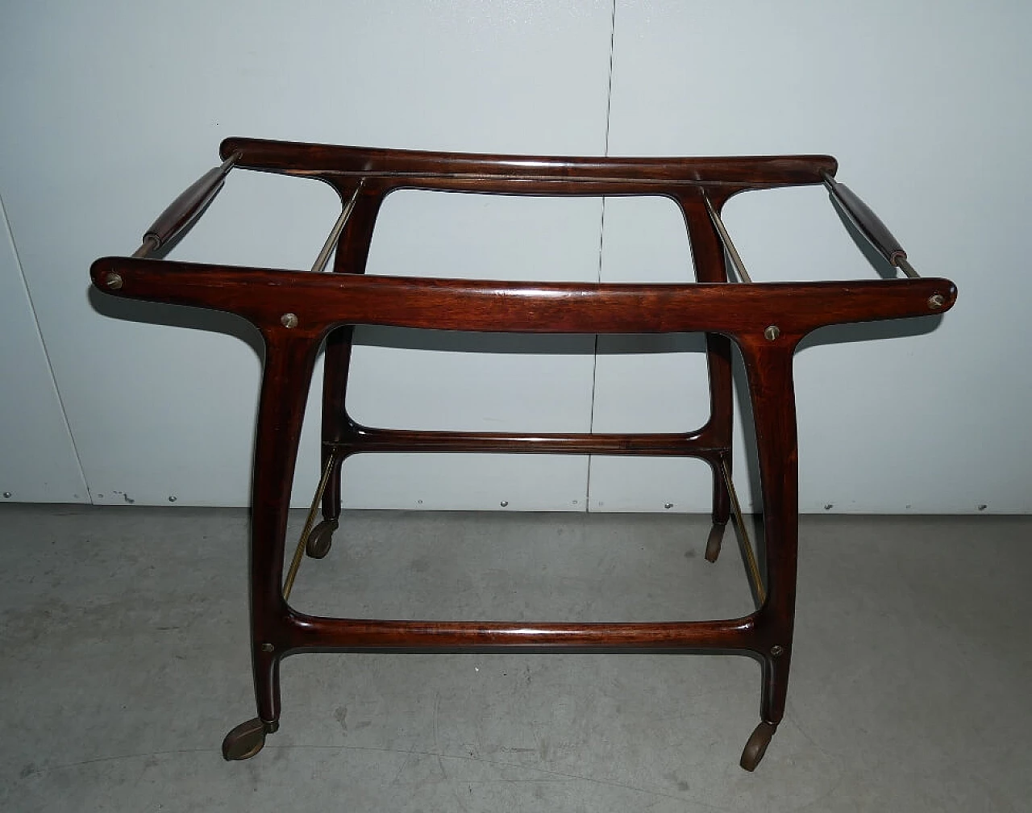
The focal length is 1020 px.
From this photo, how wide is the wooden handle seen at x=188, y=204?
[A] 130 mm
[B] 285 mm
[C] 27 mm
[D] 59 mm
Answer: C
